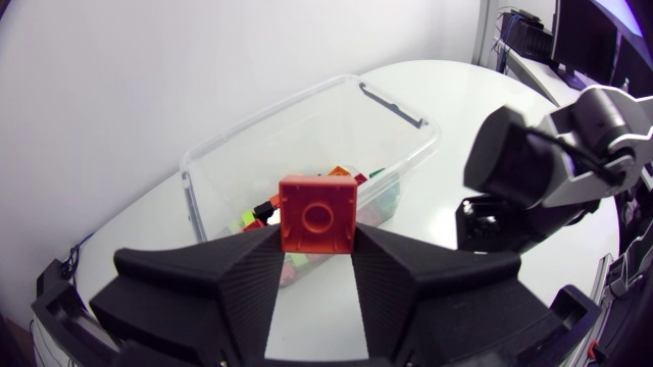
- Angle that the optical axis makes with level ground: 53°
